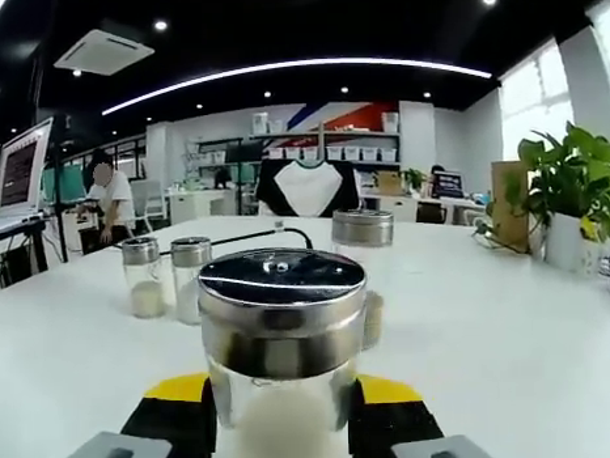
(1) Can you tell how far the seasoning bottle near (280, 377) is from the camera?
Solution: 6.7 cm.
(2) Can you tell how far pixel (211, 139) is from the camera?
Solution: 567.3 cm.
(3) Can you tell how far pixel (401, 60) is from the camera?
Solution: 297.2 cm.
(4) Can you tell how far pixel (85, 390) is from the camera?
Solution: 13.8 cm.
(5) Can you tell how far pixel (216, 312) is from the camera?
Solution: 6.9 cm.
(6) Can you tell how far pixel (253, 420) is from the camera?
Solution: 7.0 cm.
